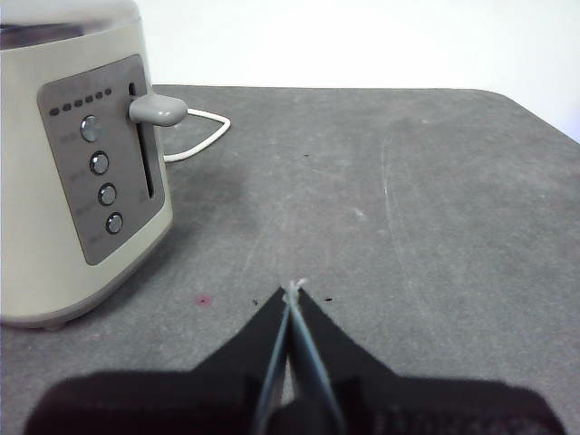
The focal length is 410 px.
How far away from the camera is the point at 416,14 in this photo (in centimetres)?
67.0

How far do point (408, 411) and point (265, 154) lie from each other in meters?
0.462

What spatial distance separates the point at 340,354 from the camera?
0.087 meters

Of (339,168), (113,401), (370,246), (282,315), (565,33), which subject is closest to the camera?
(113,401)

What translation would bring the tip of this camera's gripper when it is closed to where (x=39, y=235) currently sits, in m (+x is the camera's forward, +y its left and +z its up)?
(0.084, 0.136, 0.016)

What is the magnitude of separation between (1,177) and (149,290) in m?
0.131

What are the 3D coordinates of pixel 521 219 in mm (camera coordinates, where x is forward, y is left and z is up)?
(395, -216, -4)

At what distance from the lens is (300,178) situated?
1.487 feet

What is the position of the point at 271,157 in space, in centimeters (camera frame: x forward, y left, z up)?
(49.4, 3.1, 7.1)

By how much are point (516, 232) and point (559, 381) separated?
0.161 m

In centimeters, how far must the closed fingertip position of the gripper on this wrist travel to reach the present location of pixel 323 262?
20.0

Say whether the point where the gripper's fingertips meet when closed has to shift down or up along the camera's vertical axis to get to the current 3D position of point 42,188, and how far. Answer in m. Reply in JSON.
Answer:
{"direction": "up", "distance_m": 0.040}

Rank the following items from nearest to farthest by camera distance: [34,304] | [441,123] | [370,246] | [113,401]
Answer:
1. [113,401]
2. [34,304]
3. [370,246]
4. [441,123]

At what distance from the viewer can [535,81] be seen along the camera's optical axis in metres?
0.721

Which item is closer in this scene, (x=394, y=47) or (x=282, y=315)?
(x=282, y=315)

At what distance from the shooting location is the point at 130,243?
0.278 metres

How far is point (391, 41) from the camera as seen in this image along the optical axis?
694mm

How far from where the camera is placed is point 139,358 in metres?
0.250

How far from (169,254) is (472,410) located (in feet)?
1.005

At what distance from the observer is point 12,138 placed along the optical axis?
190mm

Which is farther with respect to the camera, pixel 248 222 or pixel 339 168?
pixel 339 168

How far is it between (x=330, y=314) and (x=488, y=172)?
300 mm

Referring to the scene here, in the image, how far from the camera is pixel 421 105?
2.221 feet

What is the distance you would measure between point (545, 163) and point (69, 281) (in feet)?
1.705

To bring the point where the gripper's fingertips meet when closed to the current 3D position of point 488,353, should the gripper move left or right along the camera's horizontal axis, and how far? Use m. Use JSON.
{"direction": "right", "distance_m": 0.123}

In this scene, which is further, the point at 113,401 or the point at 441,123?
the point at 441,123

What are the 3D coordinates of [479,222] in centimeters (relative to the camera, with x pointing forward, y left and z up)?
(38.8, -17.3, -0.6)
